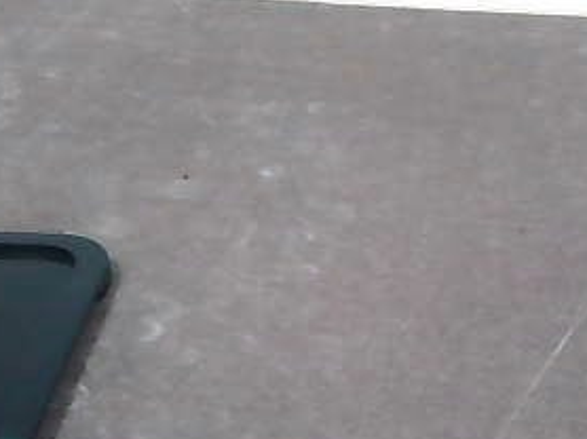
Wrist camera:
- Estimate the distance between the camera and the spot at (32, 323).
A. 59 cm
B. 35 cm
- B
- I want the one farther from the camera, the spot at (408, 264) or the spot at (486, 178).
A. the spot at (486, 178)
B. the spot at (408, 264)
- A
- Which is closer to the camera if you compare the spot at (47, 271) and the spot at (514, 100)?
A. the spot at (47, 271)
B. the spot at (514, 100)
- A
